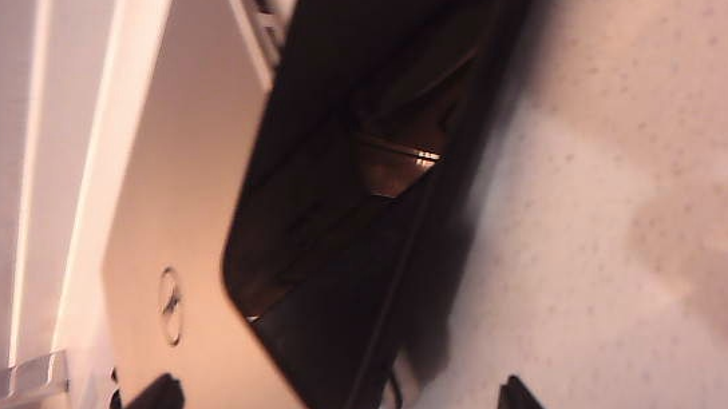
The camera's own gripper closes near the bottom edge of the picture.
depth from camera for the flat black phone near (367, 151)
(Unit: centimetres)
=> 17.2 cm
